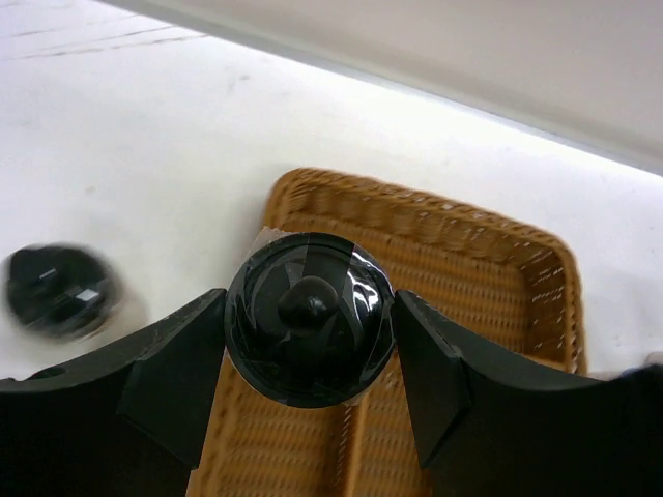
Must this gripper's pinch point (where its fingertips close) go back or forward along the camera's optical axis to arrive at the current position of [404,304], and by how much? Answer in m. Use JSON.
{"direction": "back", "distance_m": 0.020}

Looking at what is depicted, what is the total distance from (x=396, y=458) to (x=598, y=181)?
42.6cm

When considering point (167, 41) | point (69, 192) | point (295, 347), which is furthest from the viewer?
point (167, 41)

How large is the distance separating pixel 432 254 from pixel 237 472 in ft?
0.865

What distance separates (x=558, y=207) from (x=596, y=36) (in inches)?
7.15

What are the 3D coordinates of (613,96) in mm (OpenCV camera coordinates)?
(344, -187, 474)

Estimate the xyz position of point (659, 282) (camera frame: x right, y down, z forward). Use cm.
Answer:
(39.5, 3.3, 47.0)

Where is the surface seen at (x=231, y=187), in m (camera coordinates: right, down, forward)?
(-0.092, -0.066, 0.401)

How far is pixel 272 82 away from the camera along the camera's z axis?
458 mm

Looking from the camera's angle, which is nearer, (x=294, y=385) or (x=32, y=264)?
(x=294, y=385)

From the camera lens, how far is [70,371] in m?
0.075

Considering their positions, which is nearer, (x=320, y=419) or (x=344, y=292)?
(x=344, y=292)

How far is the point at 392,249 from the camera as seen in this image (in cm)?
40.2

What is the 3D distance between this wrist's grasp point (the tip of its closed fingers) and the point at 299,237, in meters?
0.023

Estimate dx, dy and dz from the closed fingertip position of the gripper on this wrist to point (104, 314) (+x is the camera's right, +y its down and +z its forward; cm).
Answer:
(-13.1, 2.1, 9.8)

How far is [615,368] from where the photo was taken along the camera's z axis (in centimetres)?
41.8

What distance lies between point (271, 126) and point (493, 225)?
9.81 inches

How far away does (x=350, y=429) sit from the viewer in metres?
0.307

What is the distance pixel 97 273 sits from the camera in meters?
0.242

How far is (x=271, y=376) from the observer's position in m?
0.136

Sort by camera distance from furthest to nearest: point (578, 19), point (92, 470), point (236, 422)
point (578, 19) → point (236, 422) → point (92, 470)

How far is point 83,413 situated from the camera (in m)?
0.061

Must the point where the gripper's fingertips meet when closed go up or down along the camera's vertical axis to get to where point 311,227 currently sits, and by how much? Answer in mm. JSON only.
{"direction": "up", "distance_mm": 42}

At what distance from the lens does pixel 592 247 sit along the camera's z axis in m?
0.468

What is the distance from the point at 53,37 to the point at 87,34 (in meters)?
0.033

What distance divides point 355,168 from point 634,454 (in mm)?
417

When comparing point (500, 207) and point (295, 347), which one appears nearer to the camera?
point (295, 347)
